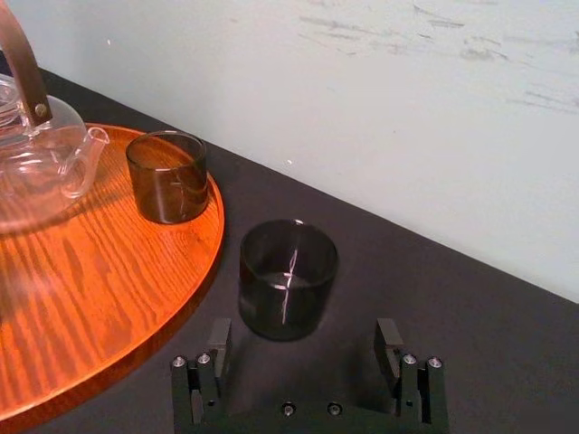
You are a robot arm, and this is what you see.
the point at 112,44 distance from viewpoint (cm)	47.3
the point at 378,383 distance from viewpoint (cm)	23.4
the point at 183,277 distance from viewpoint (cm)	27.7
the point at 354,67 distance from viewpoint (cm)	31.8
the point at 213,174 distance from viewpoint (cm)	40.2
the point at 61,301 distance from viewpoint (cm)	24.8
